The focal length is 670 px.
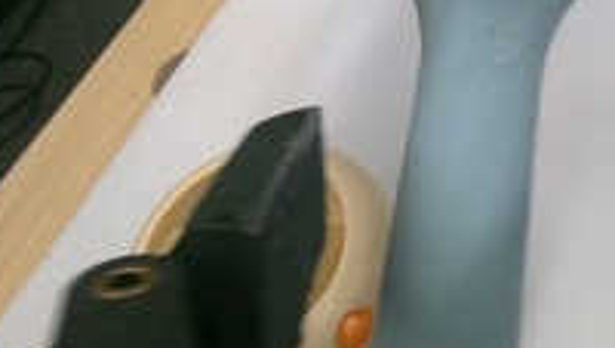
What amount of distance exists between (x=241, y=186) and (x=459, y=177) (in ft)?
0.15

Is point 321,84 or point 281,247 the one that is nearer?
point 281,247

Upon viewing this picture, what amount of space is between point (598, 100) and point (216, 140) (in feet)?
0.74

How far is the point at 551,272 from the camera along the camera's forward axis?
299mm

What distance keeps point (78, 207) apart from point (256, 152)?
0.39 m

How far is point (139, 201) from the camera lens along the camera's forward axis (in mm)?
413

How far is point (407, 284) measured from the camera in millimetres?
112

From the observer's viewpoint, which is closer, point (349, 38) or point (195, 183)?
point (195, 183)

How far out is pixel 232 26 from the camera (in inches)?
18.62

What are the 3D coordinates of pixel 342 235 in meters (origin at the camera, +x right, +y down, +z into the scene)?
(0.013, 0.021, 0.234)

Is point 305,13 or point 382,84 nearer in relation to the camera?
point 382,84

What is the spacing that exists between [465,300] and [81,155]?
1.364 ft

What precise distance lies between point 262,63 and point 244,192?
36.9 cm

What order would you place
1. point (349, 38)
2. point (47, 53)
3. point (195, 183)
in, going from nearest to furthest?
point (195, 183) → point (349, 38) → point (47, 53)

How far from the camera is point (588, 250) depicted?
0.973ft

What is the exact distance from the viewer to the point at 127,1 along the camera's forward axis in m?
1.77

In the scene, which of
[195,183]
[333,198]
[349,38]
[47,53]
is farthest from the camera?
[47,53]

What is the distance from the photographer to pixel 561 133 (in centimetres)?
33.4

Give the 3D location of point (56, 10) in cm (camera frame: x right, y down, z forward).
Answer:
(-63.6, -42.7, 184.3)

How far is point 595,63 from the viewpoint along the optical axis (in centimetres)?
35.0

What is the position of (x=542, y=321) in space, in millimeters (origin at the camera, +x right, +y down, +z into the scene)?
(104, 66, 289)

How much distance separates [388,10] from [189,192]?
216 millimetres

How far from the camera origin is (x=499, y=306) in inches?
4.31
